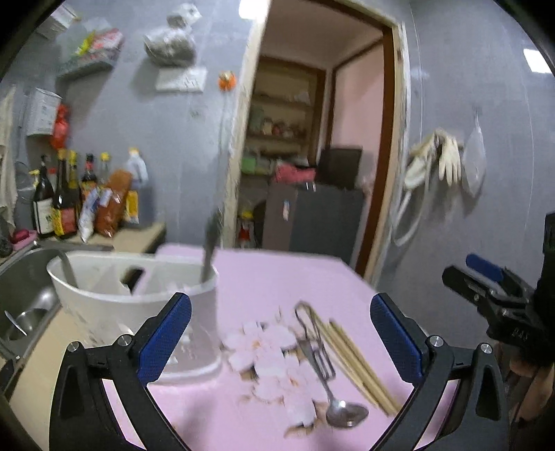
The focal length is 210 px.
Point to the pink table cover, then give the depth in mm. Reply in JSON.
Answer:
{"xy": [278, 278], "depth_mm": 428}

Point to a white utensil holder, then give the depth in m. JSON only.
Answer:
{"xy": [139, 298], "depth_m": 0.129}

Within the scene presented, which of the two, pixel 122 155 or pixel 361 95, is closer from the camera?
pixel 122 155

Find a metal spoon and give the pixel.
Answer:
[346,414]

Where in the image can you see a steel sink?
(24, 295)

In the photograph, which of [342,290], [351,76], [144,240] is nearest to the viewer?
[342,290]

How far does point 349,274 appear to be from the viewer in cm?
49.1

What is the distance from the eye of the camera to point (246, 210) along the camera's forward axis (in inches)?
80.33

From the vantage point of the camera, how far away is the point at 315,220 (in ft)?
3.997

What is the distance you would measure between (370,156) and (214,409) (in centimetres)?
142.7

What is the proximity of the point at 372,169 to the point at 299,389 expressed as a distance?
1.298m

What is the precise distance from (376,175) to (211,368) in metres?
1.059

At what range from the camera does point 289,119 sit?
1.898 meters

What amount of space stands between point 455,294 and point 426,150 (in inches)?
23.97

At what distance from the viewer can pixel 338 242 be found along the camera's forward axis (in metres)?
1.326

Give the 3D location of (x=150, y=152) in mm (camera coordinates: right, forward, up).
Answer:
(-429, 579, 273)

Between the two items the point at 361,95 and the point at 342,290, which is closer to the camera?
the point at 342,290

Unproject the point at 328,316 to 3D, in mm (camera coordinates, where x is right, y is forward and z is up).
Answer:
(83, 330, -137)

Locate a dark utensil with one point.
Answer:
(210, 250)

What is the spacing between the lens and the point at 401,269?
937mm

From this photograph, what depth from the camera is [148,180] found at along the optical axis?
0.553 m

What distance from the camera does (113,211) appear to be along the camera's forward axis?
1.572ft
